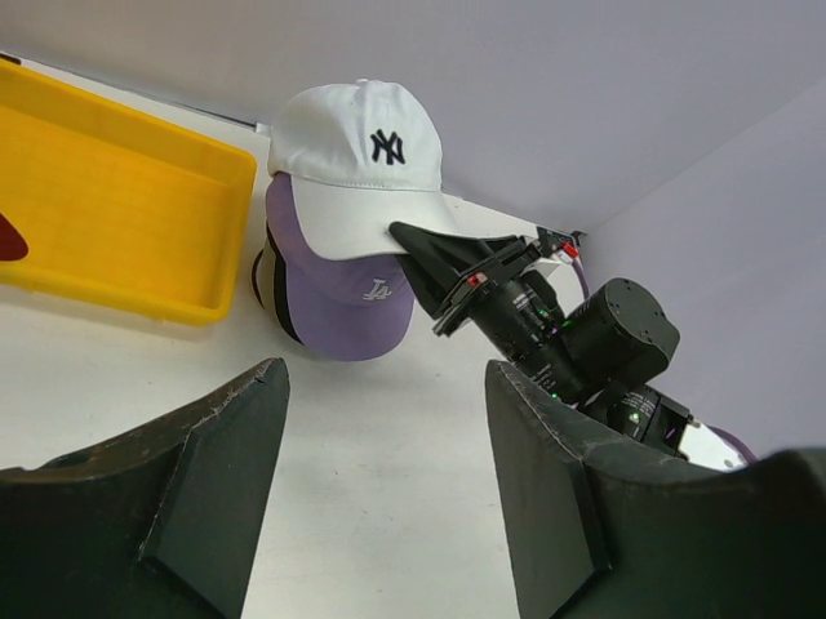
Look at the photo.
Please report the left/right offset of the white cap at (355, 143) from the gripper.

left: 1.6 inches

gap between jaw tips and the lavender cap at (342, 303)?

16.5 inches

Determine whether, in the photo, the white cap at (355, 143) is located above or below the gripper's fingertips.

above

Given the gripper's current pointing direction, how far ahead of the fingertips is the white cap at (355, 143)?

13.3 inches

